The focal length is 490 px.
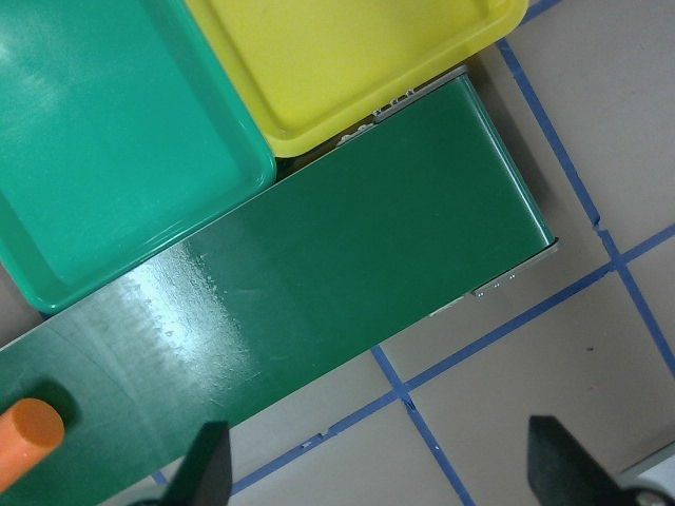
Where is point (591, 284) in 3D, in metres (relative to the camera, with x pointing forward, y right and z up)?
(0.464, 0.239, -0.028)

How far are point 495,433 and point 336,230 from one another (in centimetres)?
26.8

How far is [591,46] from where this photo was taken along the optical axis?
43.7cm

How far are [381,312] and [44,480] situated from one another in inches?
12.12

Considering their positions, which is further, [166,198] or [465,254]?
[166,198]

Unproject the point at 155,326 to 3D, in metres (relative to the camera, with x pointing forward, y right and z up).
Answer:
(0.388, -0.145, -0.057)

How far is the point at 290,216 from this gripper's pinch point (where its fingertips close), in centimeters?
24.2

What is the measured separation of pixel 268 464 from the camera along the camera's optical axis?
0.479 metres

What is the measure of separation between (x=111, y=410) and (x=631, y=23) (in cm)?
55.8

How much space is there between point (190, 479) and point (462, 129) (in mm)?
328

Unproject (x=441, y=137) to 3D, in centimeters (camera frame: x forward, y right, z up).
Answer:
(37.6, 7.9, 9.0)

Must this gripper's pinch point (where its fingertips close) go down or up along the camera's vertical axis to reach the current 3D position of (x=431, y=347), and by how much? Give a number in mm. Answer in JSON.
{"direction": "down", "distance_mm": 31}

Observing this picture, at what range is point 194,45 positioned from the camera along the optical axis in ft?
1.313

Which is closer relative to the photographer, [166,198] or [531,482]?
[531,482]

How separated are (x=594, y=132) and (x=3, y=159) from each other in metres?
0.533

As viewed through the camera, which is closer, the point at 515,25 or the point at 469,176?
the point at 469,176

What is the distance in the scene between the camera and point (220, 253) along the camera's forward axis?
0.383 m

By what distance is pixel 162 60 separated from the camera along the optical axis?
0.424m

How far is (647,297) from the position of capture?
0.467 metres

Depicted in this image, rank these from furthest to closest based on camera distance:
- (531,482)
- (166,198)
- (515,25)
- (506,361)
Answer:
(506,361) → (166,198) → (515,25) → (531,482)

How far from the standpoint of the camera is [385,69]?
434 millimetres

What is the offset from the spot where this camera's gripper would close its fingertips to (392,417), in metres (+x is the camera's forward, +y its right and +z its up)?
(0.316, 0.040, -0.101)

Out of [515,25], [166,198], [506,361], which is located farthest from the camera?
[506,361]

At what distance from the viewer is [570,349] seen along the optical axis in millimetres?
472

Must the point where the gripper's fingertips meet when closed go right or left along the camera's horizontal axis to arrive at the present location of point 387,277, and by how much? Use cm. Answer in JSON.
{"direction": "right", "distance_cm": 2.6}

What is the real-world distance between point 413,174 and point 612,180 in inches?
8.19

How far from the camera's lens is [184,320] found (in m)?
0.388
